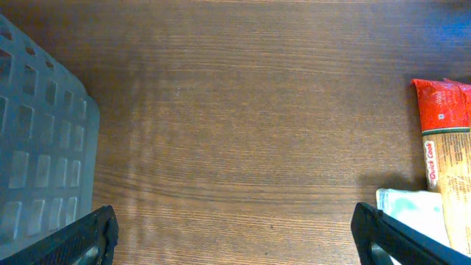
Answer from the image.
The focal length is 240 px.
Prompt: How far are the pincers' tips from the grey basket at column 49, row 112? I need it in centimetres. Use a full sentence.
Response: From the fingertips, the distance to the grey basket comes to 21.5 cm.

